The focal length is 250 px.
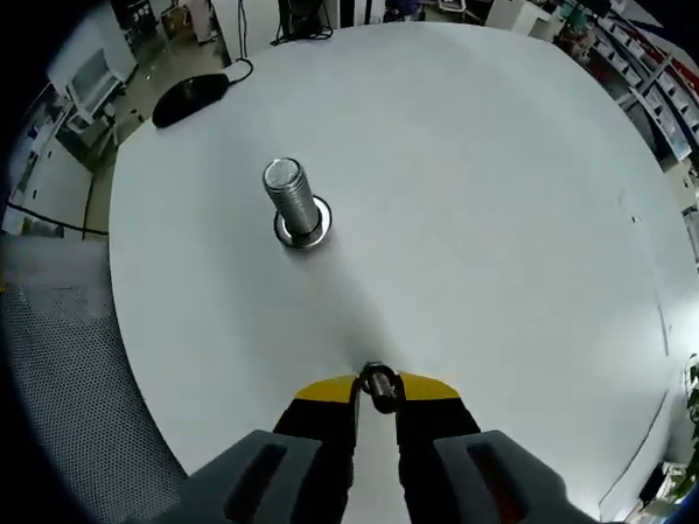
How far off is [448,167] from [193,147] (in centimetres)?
24.2

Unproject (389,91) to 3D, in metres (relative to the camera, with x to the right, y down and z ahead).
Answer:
(0.037, -0.173, 0.201)

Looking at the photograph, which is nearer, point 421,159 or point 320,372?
point 320,372

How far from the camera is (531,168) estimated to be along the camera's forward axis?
17.8 centimetres

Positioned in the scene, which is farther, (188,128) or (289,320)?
(188,128)

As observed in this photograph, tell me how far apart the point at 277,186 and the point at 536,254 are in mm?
192

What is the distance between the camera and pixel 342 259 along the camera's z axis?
0.515 feet

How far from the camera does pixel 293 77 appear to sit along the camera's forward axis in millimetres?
212

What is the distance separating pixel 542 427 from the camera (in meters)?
0.118

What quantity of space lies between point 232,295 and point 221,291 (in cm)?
1.0

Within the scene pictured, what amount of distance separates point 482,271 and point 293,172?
13.7cm

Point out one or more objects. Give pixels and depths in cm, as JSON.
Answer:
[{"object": "stud", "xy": [289, 200], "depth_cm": 10.2}, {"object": "washer", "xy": [377, 381], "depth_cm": 11.3}, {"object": "counter", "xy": [502, 223], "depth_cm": 16.2}]

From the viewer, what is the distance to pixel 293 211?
11.2 cm

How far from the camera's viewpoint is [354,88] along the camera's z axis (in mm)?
203

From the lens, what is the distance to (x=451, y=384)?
0.134 meters

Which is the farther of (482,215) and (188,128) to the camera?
(188,128)

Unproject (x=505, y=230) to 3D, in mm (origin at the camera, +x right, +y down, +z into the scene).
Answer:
(121, -25, 161)

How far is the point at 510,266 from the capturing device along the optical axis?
153 millimetres
